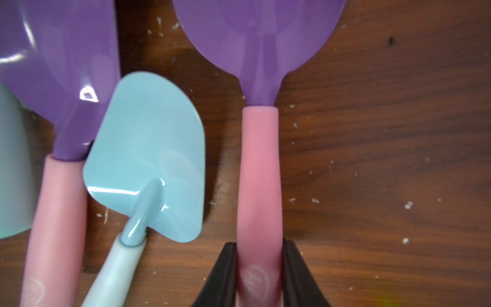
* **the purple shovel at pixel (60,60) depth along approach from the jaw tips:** 3 cm
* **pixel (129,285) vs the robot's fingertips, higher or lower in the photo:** Lower
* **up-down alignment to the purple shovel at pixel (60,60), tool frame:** Up by 9 cm
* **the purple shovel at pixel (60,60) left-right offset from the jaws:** Left by 10 cm
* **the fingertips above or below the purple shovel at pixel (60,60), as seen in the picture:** Below
